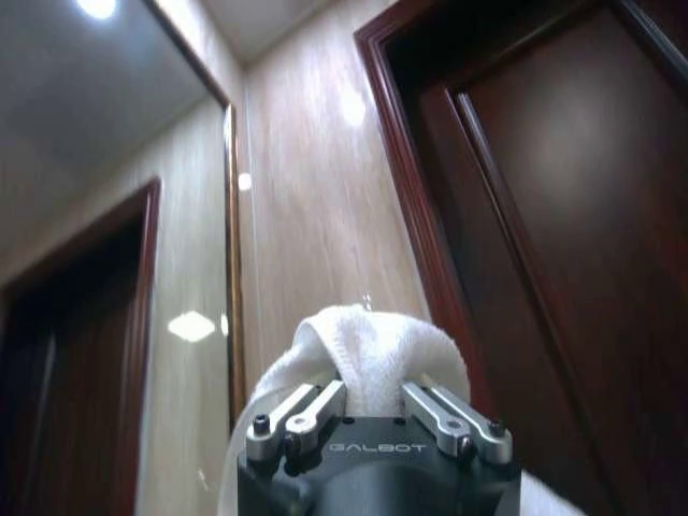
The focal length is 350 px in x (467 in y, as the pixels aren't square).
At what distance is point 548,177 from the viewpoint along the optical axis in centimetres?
76.9

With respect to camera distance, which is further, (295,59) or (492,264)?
(295,59)

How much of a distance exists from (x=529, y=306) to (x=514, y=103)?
407 millimetres

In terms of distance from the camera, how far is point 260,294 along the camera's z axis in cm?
84.3

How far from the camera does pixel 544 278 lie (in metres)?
0.70

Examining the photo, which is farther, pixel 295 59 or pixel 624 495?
pixel 295 59

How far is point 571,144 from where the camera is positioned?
2.547 feet

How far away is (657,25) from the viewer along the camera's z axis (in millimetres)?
785

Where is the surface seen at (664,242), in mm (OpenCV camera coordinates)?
(575, -22, 640)

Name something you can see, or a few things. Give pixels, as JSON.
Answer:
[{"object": "towel", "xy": [371, 345]}]

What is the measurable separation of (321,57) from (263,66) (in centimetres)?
23.9

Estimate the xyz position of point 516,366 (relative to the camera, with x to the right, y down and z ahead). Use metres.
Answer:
(0.314, 0.150, 0.658)

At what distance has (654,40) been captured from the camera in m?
0.78

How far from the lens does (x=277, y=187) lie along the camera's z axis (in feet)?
3.17

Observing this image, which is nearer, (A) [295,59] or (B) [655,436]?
(B) [655,436]

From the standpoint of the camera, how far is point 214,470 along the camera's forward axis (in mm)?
714

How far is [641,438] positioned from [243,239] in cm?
84.5

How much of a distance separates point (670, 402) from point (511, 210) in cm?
36.7
